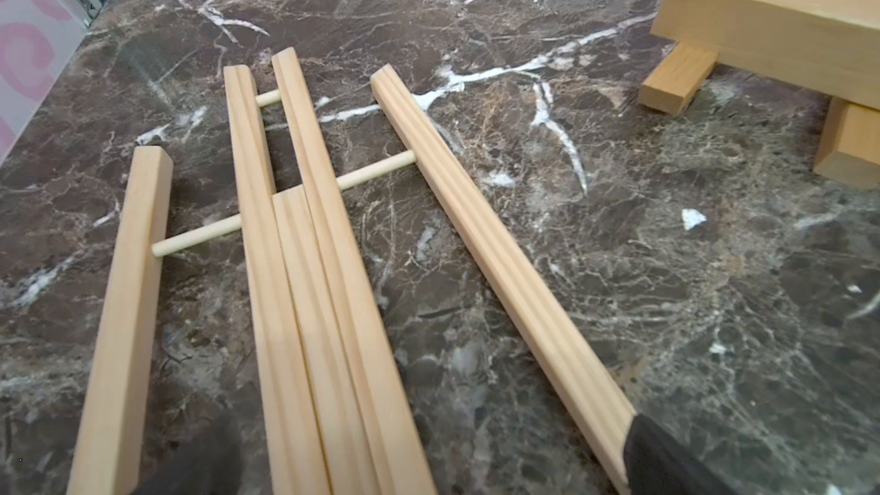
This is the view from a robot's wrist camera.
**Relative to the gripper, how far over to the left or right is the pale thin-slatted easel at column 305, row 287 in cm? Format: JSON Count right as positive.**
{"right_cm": -4.9}

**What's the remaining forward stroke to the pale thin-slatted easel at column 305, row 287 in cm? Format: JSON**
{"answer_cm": 6.4}

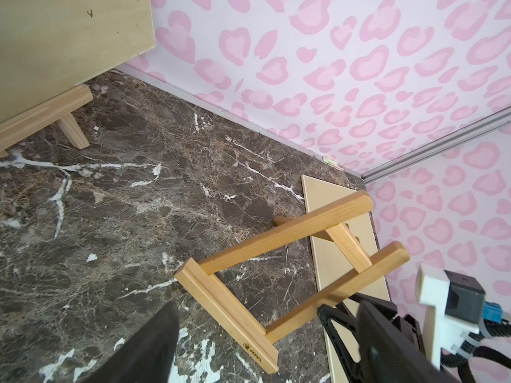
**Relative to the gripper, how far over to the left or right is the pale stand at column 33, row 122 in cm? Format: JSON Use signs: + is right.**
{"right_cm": -22.5}

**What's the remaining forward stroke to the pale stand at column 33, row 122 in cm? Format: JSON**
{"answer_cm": 15.1}

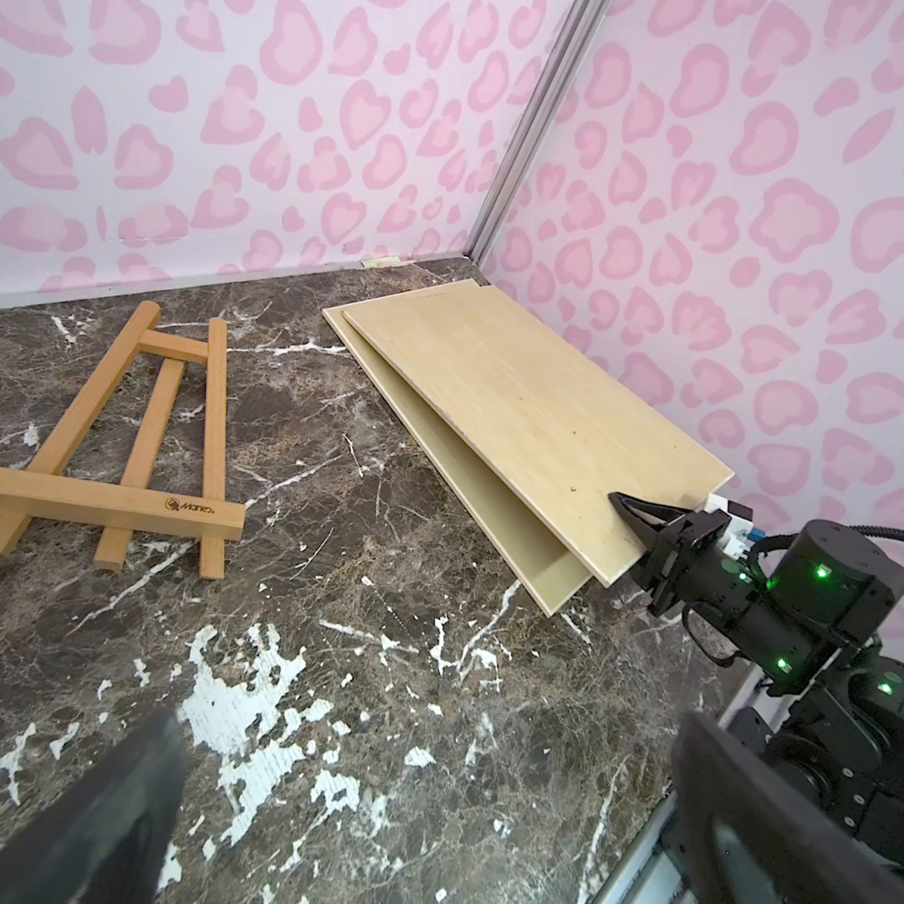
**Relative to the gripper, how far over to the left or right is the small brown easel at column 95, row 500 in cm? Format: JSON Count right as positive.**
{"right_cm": -25.4}

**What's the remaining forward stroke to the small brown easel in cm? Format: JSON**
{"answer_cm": 26.9}

